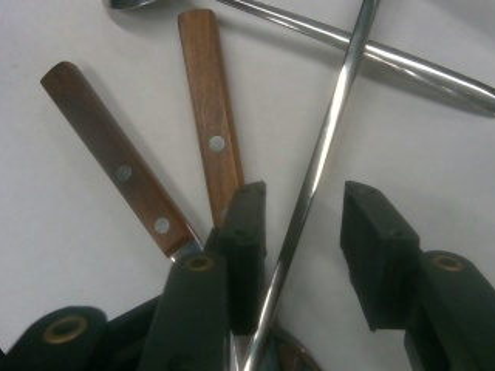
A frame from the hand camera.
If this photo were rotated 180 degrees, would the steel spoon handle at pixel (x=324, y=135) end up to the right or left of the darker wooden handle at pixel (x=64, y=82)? left
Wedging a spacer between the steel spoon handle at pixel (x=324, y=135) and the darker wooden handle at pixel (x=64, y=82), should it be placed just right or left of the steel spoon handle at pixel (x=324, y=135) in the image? left
